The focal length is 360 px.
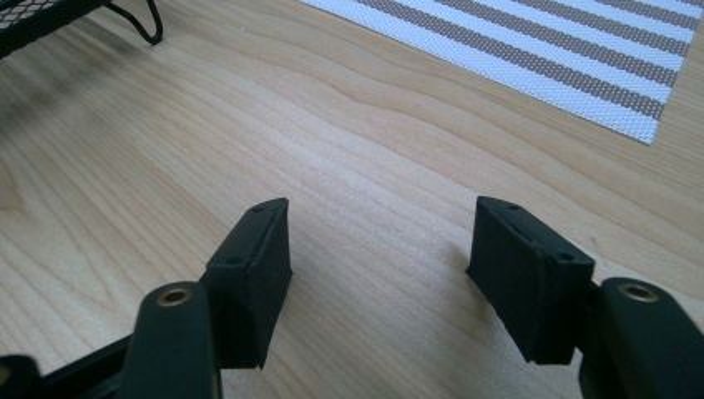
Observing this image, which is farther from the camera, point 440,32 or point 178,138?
point 440,32

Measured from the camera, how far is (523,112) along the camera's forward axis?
0.462ft

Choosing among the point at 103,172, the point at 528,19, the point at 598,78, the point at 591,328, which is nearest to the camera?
the point at 591,328

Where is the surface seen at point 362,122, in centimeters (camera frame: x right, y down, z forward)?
(0.4, -2.9, 13.8)

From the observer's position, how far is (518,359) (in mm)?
95

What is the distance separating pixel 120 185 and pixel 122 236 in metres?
0.02

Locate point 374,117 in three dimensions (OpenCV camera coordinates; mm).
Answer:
(9, -32, 139)

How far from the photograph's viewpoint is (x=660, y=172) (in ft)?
0.41

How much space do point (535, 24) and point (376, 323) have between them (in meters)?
0.16

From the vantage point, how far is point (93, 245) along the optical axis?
112mm

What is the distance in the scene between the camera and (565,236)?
11.4 centimetres

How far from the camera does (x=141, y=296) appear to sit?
10.4cm

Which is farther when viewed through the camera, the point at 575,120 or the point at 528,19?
the point at 528,19

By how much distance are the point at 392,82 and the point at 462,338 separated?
101 mm

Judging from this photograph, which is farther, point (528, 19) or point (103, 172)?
point (528, 19)

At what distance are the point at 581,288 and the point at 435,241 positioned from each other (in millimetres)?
51

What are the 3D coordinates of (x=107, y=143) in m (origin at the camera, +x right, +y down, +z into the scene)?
(-0.091, -0.021, 0.133)

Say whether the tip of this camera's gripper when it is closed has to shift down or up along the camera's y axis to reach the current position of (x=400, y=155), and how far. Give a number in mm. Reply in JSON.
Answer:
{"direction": "up", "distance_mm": 22}

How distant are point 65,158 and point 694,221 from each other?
21.6 cm

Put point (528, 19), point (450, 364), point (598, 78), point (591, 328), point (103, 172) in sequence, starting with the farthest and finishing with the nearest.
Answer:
point (528, 19), point (598, 78), point (103, 172), point (450, 364), point (591, 328)

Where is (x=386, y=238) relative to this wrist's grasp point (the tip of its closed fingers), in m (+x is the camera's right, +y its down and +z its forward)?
(0.002, 0.006, 0.001)

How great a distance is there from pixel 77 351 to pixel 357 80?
130 millimetres

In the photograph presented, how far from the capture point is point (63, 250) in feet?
0.37

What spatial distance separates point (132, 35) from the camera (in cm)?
16.6

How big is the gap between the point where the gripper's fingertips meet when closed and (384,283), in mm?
19

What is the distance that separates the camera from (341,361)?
9.5 centimetres

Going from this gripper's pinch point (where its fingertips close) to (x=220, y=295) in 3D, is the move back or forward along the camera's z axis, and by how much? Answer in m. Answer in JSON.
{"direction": "back", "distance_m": 0.048}
